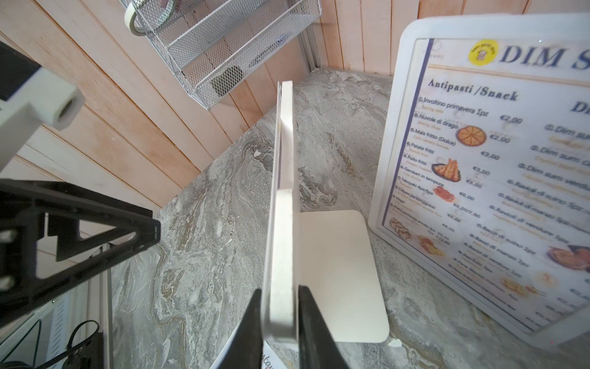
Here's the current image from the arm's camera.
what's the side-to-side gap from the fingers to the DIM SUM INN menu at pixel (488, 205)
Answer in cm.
15.5 cm right
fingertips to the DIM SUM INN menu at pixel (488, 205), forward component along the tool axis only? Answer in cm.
~7.1 cm
